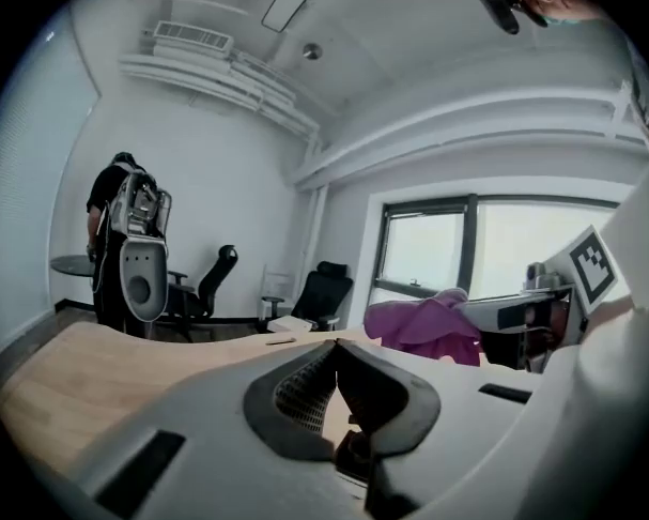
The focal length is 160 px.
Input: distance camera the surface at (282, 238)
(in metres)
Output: About 2.13 metres.
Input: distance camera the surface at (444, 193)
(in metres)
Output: About 1.13 metres.
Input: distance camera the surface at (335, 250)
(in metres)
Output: About 1.82 metres.
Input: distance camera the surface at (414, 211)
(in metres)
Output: About 1.42 metres.
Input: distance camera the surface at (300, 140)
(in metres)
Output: About 2.10 metres.
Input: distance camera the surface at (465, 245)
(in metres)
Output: About 1.00 metres.
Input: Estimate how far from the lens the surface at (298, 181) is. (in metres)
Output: Approximately 1.91 metres.
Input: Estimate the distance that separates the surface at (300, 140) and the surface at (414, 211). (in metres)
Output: Roughly 1.93 metres.
